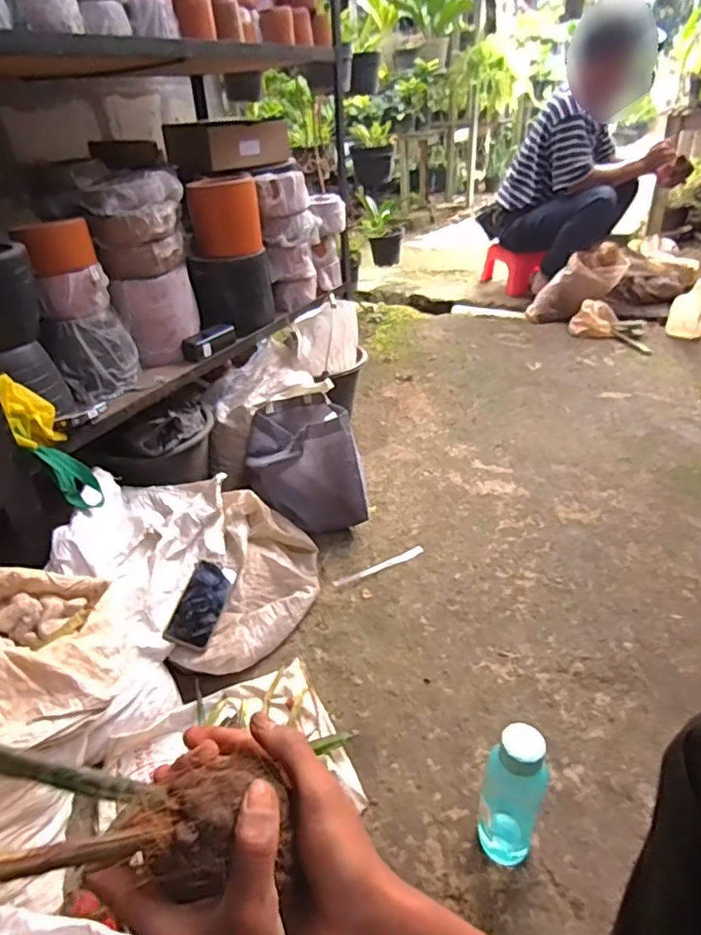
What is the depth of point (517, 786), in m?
0.650
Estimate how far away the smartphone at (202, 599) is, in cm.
101.2
